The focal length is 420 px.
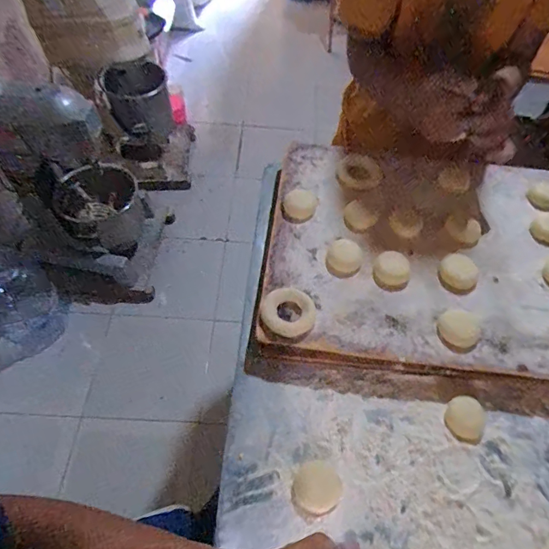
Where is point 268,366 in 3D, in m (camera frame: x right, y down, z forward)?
(-0.008, 0.130, 0.586)

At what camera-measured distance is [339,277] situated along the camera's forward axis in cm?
64.0

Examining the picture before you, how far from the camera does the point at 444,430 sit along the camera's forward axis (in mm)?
547

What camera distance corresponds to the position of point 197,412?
0.96 meters

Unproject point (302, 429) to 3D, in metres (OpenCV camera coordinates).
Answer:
(0.039, 0.209, 0.555)

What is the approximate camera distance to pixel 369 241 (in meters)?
0.66

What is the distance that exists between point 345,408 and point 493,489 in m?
0.21

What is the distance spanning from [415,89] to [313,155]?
8.98 inches

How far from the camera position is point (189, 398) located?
0.94 metres

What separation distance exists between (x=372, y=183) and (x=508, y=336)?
339 millimetres

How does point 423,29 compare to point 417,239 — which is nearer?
point 417,239

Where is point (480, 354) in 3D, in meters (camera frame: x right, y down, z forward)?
(0.290, 0.113, 0.569)

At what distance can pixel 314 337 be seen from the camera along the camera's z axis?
1.889 feet

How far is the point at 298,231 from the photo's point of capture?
0.69 meters

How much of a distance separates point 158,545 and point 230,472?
0.14 m

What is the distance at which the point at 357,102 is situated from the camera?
952mm

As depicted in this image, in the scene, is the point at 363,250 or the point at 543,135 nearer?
the point at 363,250

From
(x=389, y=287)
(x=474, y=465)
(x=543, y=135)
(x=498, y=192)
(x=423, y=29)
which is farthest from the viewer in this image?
(x=543, y=135)

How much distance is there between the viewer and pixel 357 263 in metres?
0.65

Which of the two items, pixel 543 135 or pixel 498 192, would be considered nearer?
pixel 498 192

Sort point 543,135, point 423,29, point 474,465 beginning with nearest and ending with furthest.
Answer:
point 474,465
point 423,29
point 543,135

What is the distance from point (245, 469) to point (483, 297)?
422 mm

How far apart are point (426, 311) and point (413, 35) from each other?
0.58 metres
